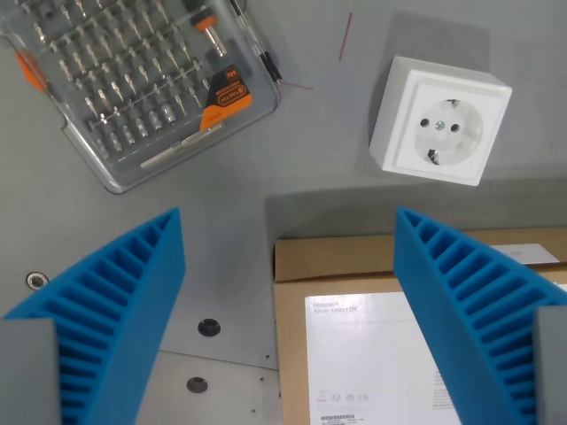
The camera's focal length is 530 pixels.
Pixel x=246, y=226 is 0 inches above the table.
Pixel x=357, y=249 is 1 inch above the table.
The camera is 14 inches above the table.
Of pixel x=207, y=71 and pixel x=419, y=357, pixel x=419, y=357 is higher.
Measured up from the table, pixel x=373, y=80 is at 0 inches.
